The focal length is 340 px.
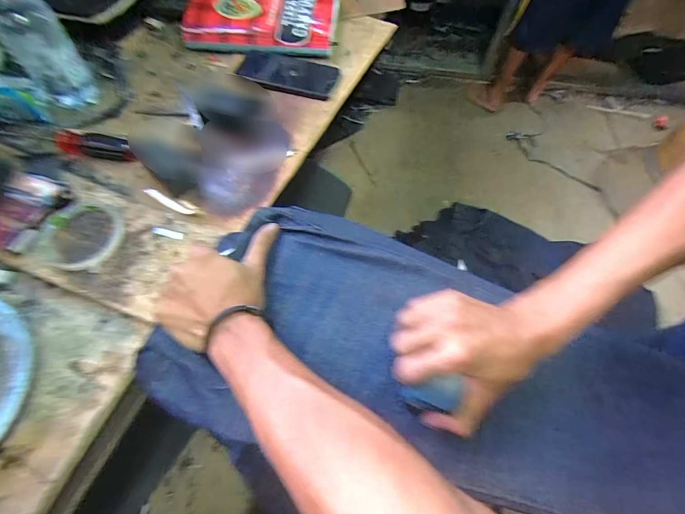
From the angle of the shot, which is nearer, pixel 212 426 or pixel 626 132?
pixel 212 426

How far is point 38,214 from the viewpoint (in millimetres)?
407

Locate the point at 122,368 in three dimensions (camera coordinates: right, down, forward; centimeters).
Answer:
(-22.8, 11.6, 36.3)

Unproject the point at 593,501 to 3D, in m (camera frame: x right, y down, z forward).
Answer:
(0.234, 0.227, 0.307)

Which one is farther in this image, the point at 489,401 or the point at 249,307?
the point at 249,307

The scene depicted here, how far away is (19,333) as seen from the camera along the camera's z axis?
0.350 m

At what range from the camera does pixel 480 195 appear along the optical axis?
154.4 centimetres

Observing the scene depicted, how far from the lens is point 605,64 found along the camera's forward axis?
1.756m

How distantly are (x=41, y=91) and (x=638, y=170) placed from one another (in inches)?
78.71

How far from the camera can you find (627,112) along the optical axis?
171.8 centimetres

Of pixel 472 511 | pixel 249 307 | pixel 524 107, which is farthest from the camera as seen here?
pixel 524 107

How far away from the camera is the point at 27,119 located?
0.487 metres

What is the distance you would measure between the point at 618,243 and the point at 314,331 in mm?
297

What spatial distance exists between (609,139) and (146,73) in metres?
1.941

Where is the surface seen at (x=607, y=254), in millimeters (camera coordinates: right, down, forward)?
(237, -2, 301)

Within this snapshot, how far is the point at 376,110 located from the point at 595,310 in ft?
5.028

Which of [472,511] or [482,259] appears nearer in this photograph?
[472,511]

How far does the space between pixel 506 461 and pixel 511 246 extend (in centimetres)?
90.5

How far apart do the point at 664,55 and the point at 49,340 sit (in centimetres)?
281.7

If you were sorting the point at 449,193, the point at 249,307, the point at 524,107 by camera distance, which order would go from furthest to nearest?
the point at 524,107, the point at 449,193, the point at 249,307

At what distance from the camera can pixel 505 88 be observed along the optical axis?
1.672 meters

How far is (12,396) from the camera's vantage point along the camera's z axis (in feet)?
1.058

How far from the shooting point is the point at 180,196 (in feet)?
1.498
